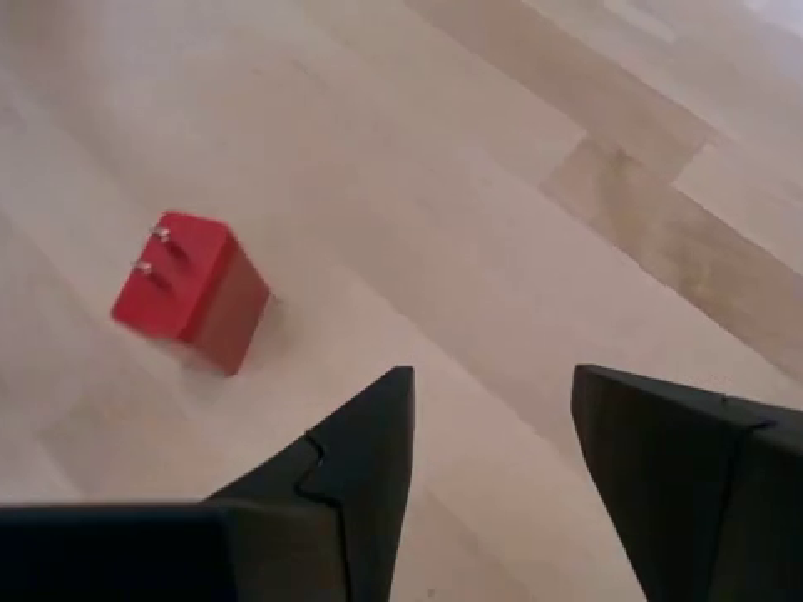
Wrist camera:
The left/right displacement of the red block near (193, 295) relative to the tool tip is 4.0 inches left.
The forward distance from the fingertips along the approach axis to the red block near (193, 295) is 3.3 inches.
